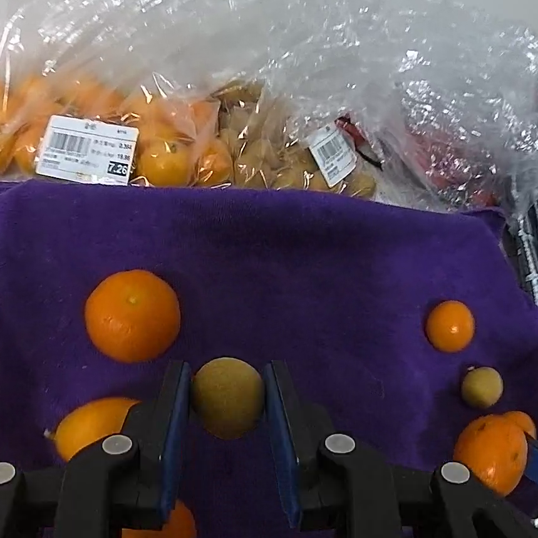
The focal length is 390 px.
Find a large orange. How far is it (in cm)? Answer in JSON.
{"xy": [133, 312], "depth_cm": 15.0}
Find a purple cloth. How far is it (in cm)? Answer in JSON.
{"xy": [324, 283], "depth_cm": 21.8}
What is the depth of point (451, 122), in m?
0.256
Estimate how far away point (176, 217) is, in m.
0.187
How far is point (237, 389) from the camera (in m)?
0.112
